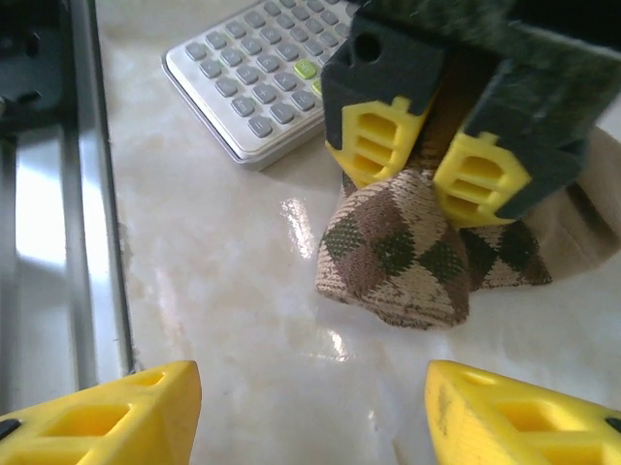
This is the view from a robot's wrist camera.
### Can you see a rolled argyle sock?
Yes.

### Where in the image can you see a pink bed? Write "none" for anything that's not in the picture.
none

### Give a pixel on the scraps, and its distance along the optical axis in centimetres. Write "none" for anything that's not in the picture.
none

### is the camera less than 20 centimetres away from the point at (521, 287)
Yes.

